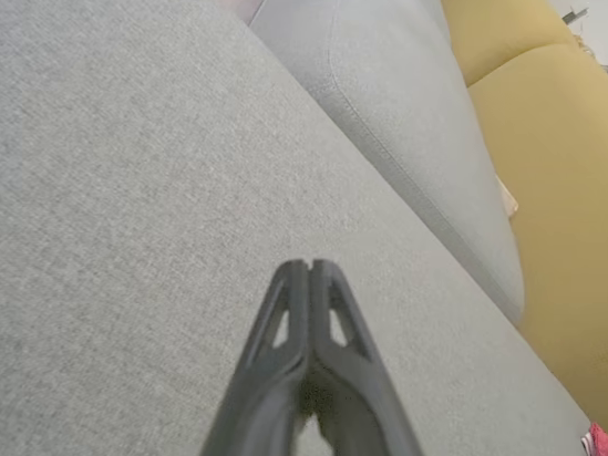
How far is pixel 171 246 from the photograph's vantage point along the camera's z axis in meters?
0.217

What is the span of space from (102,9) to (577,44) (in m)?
1.692

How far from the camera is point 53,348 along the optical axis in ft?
0.535

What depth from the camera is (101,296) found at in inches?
7.21

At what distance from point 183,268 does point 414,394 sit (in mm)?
164

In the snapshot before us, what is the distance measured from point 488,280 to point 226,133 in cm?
61.4

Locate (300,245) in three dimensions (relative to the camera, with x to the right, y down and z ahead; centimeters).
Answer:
(-0.2, 0.9, 29.1)

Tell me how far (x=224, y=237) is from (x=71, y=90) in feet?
0.289

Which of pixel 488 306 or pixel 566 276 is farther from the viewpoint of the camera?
pixel 566 276

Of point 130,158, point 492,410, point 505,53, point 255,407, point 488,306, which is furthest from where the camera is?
point 505,53

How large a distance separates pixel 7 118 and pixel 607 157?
1.150m

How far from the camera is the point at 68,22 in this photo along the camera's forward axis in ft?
0.776

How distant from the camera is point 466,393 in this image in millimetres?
364

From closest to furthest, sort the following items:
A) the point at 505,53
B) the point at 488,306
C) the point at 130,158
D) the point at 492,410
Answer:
the point at 130,158 → the point at 492,410 → the point at 488,306 → the point at 505,53

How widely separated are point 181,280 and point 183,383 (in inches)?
1.61

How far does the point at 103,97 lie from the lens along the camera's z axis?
0.229 meters

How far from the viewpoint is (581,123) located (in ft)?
3.983

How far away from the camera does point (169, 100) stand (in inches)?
10.46

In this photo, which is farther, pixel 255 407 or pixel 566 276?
pixel 566 276

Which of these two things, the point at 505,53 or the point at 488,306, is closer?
the point at 488,306

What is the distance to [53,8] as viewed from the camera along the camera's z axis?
23.4cm

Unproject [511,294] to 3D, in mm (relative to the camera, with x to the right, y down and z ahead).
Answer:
(321, 104, 836)

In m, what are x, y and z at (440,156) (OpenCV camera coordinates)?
(0.194, -0.102, 0.771)
